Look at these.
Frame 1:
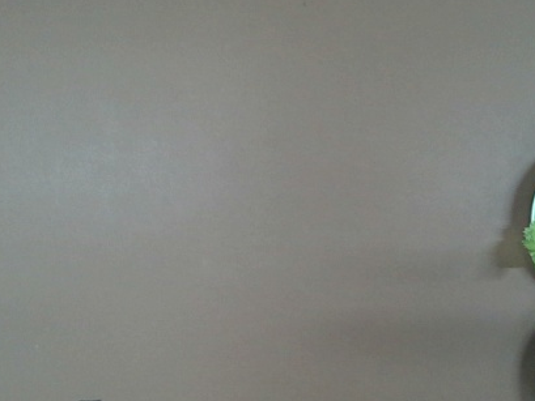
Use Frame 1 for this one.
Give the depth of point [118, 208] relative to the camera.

around 0.624 m

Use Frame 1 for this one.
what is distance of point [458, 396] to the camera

around 0.614 m

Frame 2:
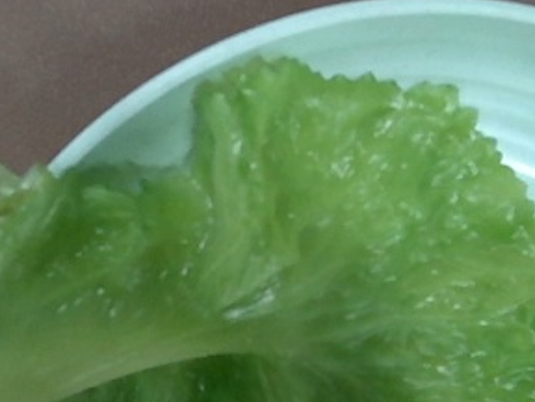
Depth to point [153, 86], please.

around 0.127 m

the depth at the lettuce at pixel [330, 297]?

around 0.135 m

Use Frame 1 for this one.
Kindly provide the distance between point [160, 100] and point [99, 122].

around 0.078 m

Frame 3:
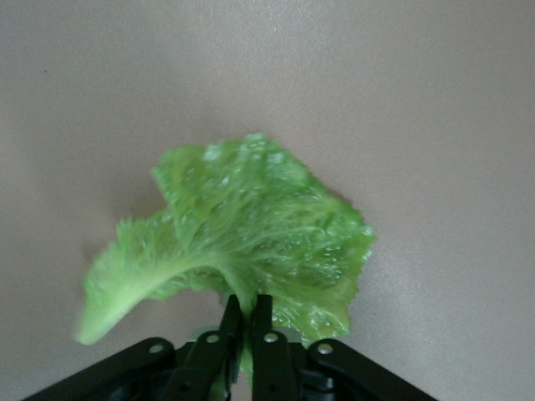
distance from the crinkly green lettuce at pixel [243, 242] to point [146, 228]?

around 0.047 m

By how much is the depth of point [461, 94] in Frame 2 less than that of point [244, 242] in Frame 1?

0.478 m

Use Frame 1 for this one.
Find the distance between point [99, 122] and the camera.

around 0.627 m

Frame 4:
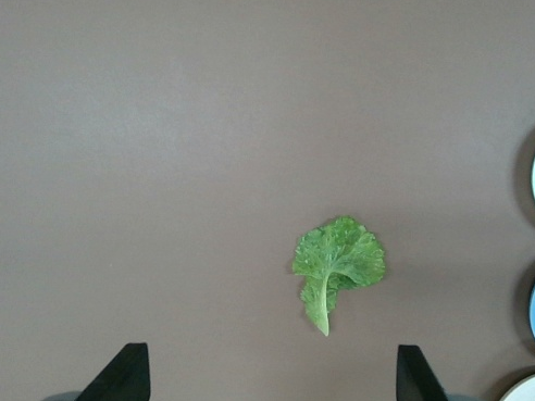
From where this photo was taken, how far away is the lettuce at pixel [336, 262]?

around 0.593 m

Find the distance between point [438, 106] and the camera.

around 0.593 m

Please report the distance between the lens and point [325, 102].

around 0.600 m

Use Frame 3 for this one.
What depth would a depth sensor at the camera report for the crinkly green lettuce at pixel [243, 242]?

around 0.143 m

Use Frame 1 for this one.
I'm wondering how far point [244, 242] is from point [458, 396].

around 0.334 m

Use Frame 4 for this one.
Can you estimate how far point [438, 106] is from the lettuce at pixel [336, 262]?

around 0.268 m

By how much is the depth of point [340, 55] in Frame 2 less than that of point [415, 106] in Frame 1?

0.490 m

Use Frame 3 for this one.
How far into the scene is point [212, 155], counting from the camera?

around 0.148 m

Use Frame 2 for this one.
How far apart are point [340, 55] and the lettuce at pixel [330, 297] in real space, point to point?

around 0.045 m

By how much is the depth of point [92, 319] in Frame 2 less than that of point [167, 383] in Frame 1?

0.493 m

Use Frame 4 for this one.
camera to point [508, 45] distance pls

around 0.581 m

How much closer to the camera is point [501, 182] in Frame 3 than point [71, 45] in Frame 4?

0.440 m

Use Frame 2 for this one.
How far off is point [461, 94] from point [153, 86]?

around 0.061 m

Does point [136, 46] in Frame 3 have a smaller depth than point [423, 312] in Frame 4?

yes

